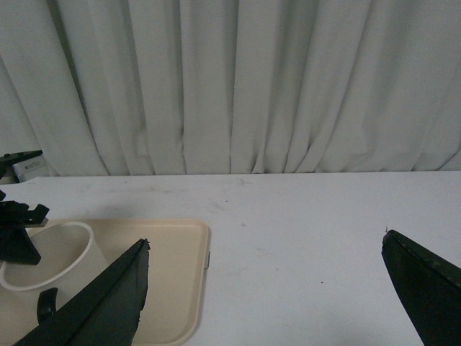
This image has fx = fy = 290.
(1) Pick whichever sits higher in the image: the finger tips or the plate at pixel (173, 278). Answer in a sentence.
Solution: The finger tips are higher in the image.
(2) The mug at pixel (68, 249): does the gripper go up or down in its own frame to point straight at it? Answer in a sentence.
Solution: To aim directly at the mug at pixel (68, 249), the end effector must shift, in its own frame, down.
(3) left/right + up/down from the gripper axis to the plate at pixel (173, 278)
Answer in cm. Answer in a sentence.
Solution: Move 9 cm to the left and 26 cm down.
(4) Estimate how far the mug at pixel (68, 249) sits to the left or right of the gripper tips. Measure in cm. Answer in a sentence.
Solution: That's 21 cm to the left.
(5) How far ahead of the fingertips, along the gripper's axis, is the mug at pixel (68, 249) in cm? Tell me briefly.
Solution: 18 cm forward.
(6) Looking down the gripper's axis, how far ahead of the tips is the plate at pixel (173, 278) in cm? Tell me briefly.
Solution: About 20 cm.
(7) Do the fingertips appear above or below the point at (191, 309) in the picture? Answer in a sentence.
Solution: The fingertips appear above the point at (191, 309) in the picture.
